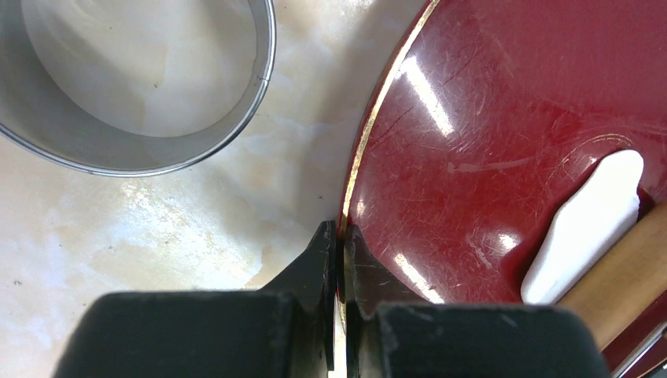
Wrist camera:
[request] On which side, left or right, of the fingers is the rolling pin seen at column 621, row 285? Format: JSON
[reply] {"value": "right"}
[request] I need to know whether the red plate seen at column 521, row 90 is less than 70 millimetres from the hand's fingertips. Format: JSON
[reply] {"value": false}
